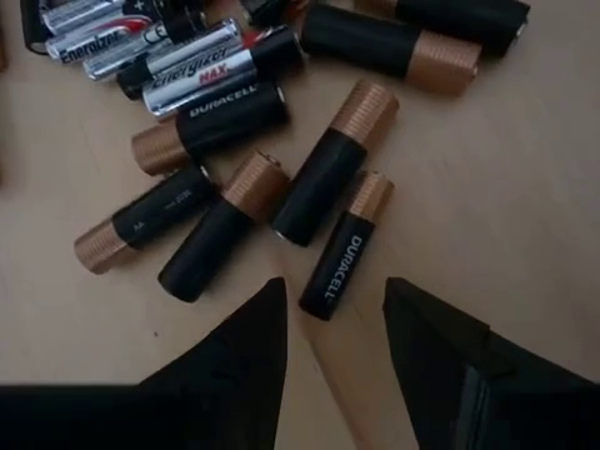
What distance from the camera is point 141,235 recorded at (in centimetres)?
12.4

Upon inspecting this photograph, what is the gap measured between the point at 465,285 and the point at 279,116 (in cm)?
7.1

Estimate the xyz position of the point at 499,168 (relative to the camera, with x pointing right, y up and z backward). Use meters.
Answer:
(0.055, 0.016, -0.112)

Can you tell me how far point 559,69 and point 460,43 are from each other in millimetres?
29

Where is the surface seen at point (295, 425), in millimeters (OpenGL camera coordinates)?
(-1, -59, -117)

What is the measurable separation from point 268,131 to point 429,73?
4.9 centimetres

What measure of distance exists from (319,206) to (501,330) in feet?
0.194

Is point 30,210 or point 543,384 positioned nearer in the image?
point 543,384

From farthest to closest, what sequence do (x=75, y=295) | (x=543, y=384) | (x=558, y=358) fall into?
(x=75, y=295) → (x=558, y=358) → (x=543, y=384)

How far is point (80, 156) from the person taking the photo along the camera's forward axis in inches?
5.48

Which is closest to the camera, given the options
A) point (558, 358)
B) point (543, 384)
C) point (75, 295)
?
point (543, 384)

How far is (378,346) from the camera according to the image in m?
0.115

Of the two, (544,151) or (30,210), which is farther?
(30,210)

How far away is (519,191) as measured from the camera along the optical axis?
11.0 centimetres

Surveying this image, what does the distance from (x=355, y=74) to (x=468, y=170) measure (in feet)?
0.142

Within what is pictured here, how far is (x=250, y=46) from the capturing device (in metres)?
0.119

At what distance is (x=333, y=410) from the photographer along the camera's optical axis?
11.6cm

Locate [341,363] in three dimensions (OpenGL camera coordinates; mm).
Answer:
(12, -40, -116)

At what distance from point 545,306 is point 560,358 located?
0.044 feet

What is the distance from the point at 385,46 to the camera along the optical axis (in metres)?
0.111

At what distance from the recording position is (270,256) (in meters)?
0.123

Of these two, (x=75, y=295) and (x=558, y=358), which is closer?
(x=558, y=358)

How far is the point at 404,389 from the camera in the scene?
91 millimetres
